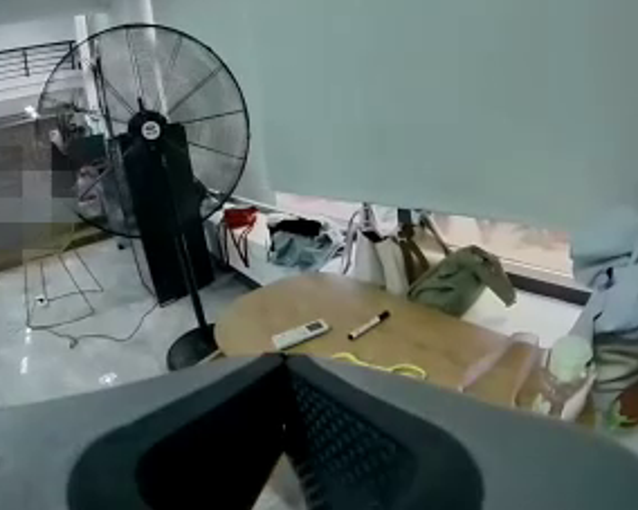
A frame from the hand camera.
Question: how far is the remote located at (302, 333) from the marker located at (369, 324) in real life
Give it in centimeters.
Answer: 18.6cm

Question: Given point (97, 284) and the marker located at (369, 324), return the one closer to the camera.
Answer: The marker located at (369, 324)

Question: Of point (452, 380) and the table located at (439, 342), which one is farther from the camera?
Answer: The table located at (439, 342)

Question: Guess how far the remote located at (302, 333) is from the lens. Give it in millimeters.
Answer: 941mm

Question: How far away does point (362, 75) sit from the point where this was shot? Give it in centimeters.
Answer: 112.8cm

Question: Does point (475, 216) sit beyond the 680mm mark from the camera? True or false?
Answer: True

